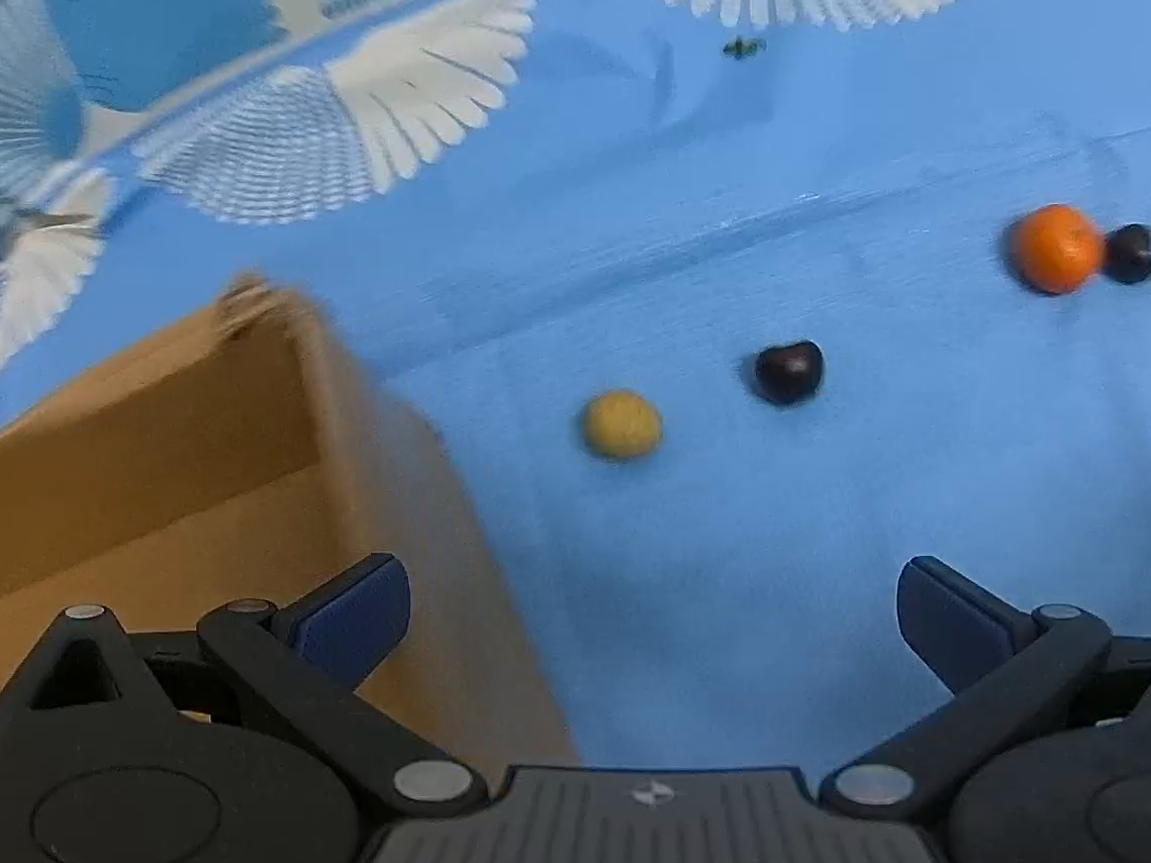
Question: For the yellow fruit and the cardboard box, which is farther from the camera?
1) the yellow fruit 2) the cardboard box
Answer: 1

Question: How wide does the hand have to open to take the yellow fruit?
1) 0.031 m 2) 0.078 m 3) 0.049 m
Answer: 1

